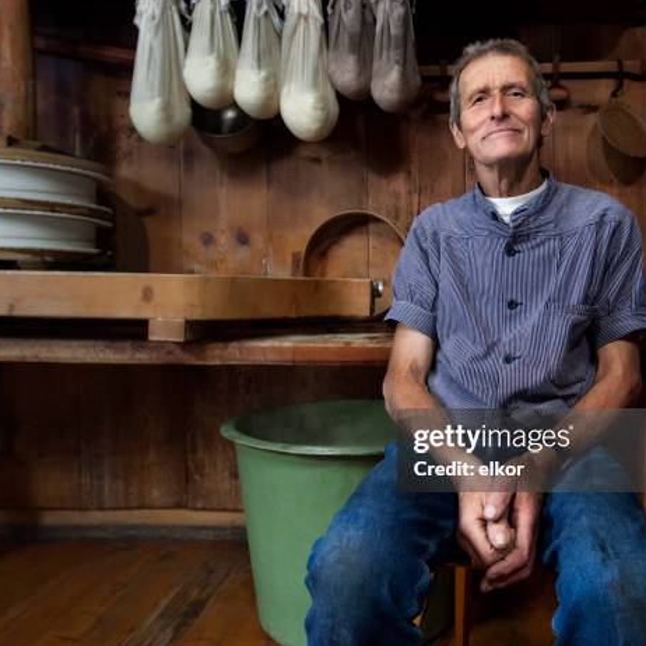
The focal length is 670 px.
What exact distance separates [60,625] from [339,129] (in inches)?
61.9

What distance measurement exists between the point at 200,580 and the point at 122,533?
46 centimetres

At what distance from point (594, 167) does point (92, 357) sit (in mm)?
1584

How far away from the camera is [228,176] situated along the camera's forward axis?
213 centimetres

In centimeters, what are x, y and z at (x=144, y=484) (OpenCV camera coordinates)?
(-59, 53, 222)

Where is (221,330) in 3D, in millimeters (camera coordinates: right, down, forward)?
(-220, 16, 1450)

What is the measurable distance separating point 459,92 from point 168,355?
78 cm

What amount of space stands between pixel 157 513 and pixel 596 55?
205cm

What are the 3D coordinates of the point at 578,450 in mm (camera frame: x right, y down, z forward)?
(414, 207, 1091)

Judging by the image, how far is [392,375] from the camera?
4.07 ft

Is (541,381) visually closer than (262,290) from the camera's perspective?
Yes

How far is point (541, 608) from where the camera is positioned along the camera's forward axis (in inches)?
68.0

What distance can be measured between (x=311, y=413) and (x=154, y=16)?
1132mm

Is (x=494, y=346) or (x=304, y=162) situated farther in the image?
(x=304, y=162)

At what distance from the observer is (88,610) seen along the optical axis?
5.61 feet

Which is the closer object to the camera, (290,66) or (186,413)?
(290,66)

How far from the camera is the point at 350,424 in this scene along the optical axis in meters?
1.88

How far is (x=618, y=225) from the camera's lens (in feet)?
3.96

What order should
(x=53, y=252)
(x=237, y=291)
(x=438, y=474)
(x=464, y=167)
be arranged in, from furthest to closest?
(x=464, y=167) → (x=53, y=252) → (x=237, y=291) → (x=438, y=474)

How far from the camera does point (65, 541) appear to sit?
2187 mm

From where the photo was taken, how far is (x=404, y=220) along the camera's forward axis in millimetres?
2096

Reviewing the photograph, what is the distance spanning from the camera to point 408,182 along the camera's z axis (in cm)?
209

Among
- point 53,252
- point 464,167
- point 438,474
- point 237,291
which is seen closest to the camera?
point 438,474
